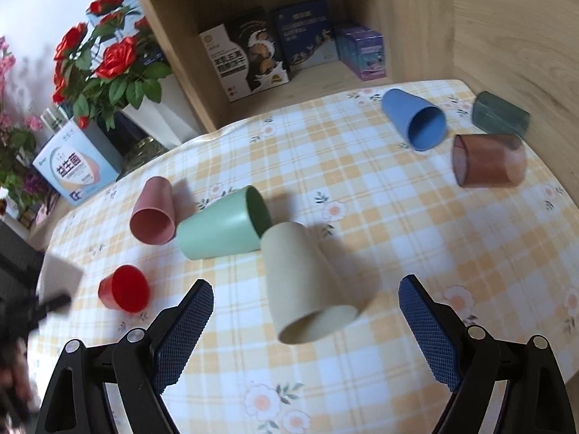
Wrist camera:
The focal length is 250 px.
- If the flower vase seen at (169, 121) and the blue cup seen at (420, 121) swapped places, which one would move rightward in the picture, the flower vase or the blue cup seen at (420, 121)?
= the flower vase
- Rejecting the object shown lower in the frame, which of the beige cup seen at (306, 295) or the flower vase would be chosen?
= the flower vase
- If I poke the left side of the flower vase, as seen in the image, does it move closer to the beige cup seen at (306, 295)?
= yes
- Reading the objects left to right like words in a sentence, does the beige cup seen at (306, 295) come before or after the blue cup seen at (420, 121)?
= before
